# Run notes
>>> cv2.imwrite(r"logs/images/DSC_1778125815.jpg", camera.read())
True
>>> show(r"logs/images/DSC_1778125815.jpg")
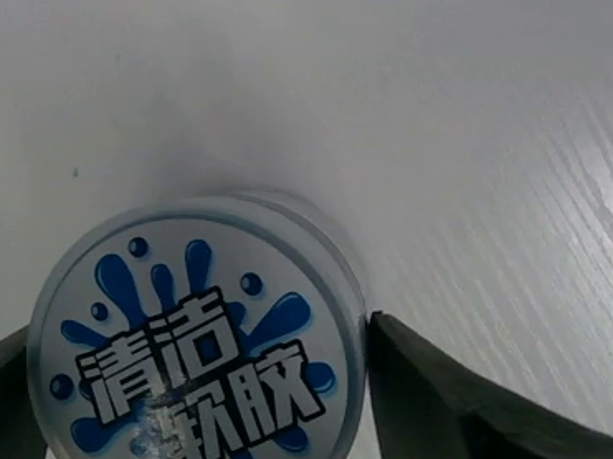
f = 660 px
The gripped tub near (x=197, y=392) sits 117 mm from the camera.
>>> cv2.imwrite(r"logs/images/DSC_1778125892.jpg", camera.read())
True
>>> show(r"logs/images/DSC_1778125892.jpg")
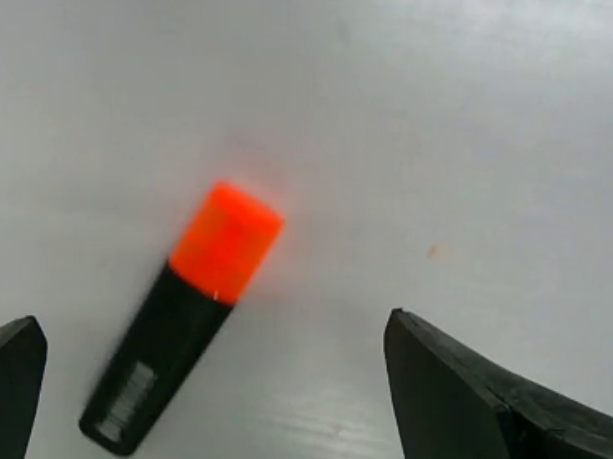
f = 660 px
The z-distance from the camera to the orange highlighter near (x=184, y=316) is 216 mm.
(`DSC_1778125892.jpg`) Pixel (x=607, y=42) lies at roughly 209 mm from the camera.
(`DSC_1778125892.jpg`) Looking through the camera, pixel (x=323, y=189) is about 220 mm away.
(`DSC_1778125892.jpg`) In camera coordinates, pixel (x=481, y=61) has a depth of 212 mm.
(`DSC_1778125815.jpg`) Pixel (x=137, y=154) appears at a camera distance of 182 mm.
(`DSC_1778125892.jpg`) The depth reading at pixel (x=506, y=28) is 210 mm.
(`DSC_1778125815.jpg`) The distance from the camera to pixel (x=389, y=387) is 130 mm.
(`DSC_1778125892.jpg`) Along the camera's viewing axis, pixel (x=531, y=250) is 220 mm out.
